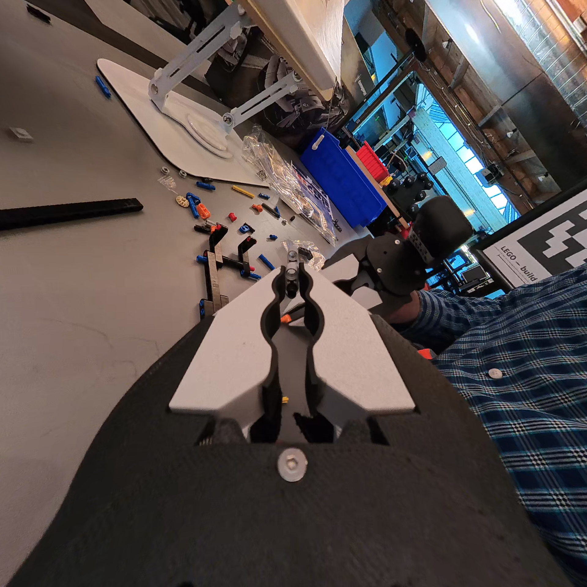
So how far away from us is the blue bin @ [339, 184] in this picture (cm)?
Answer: 71.2 cm.
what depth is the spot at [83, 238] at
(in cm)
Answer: 16.2 cm.
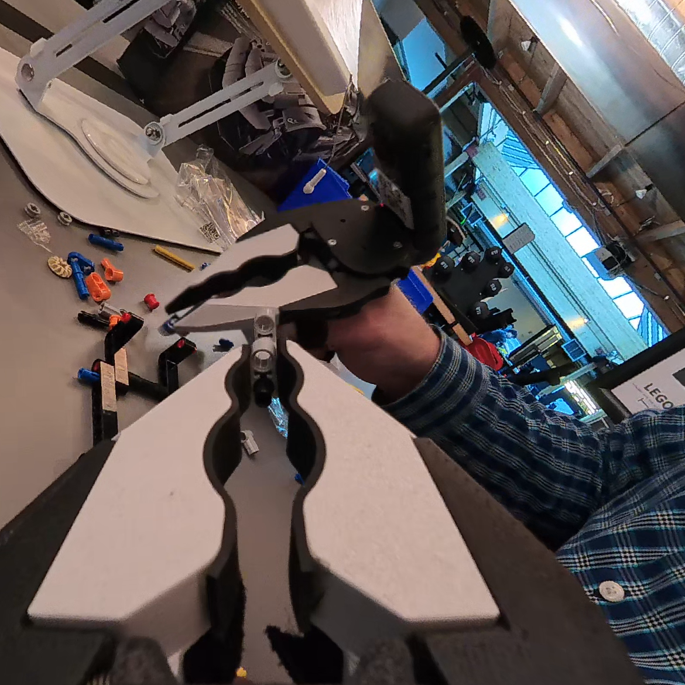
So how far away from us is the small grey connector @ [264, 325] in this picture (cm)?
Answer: 14.7 cm.
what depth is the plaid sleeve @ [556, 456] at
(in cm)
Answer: 41.4 cm.
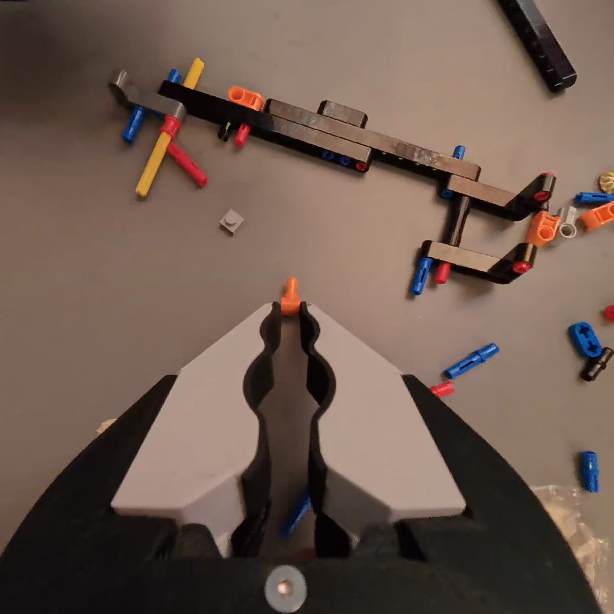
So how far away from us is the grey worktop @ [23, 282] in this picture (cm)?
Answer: 15.3 cm.
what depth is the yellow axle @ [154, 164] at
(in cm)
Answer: 16.3 cm.
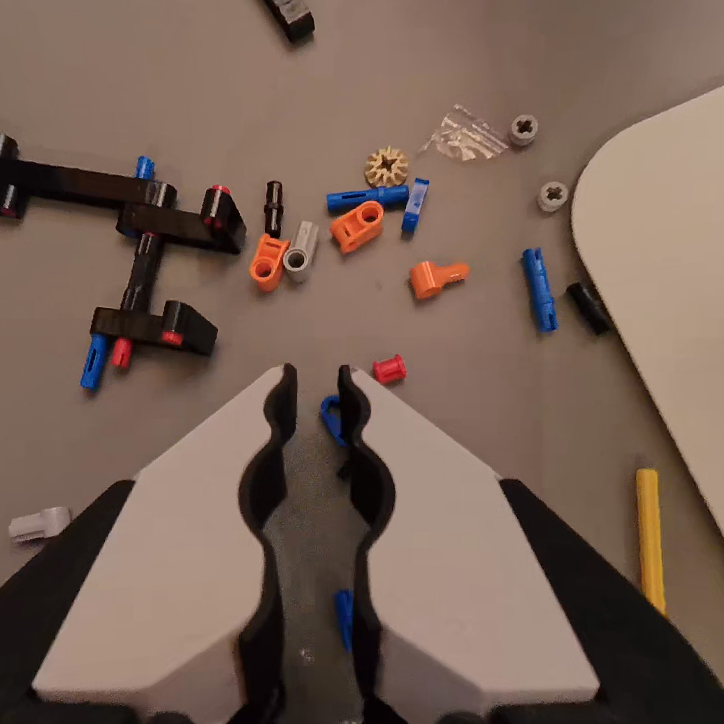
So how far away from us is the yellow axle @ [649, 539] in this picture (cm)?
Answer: 14.6 cm.
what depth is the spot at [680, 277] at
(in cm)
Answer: 16.5 cm.
